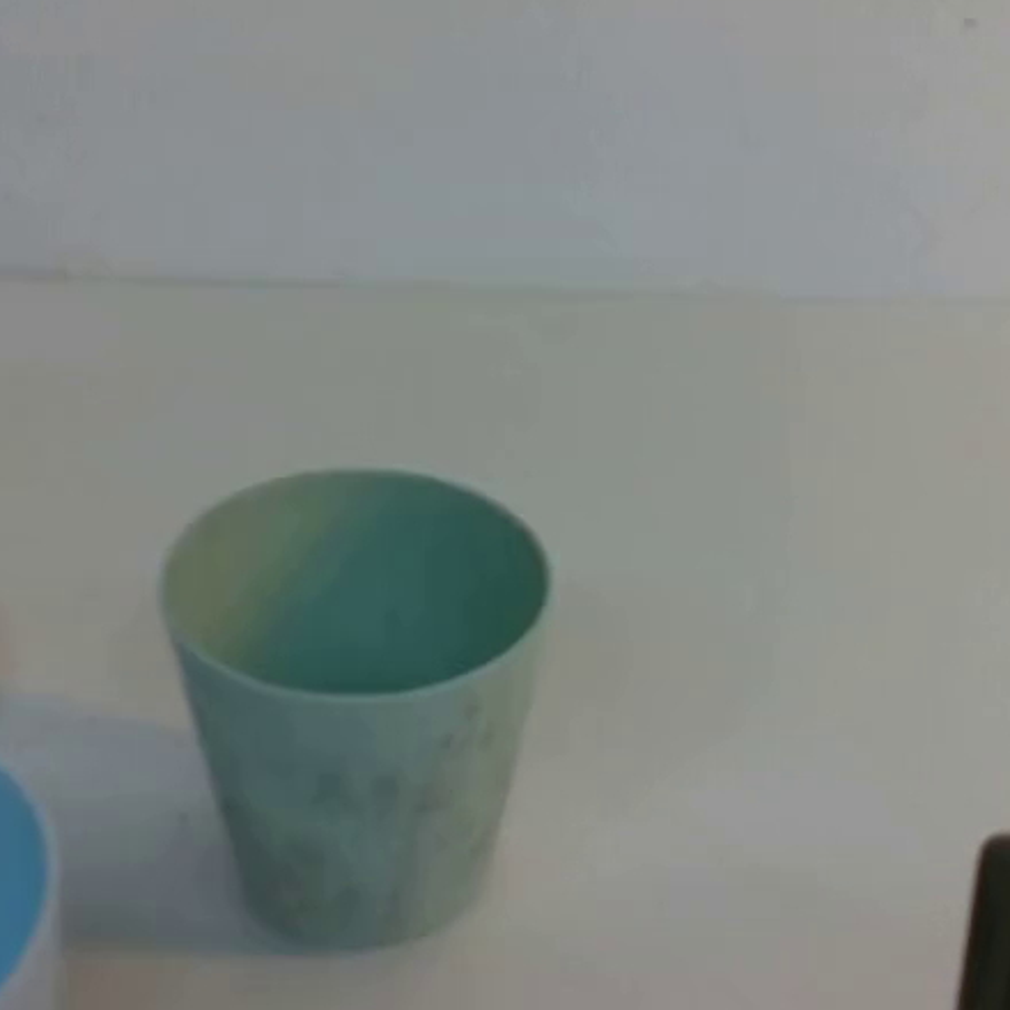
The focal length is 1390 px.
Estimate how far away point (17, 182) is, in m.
0.558
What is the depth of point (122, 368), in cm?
52.3
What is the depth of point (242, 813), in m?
0.295
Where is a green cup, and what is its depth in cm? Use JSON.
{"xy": [354, 701], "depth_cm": 25.7}
